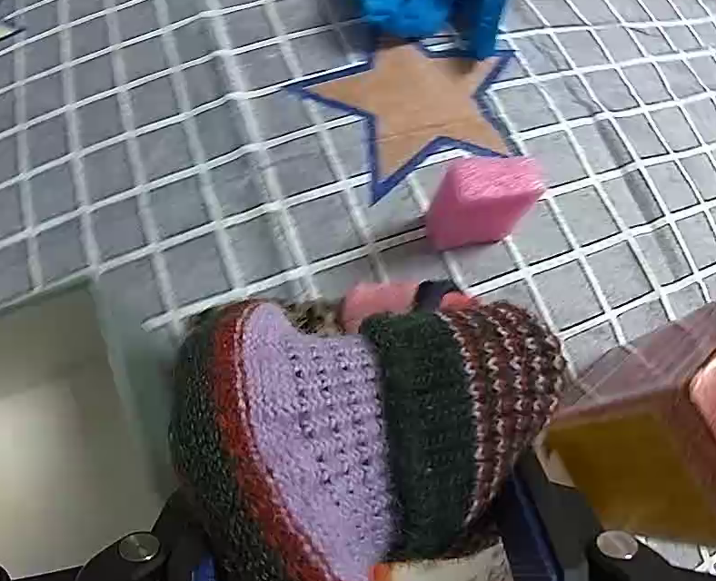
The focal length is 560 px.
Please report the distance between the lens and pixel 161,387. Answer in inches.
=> about 9.6 in
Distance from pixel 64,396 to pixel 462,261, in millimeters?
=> about 233 mm
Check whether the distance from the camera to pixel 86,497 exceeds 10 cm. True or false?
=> true
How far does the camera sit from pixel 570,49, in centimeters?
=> about 36.7 cm
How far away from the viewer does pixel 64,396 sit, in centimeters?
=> about 27.0 cm
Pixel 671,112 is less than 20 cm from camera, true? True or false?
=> false
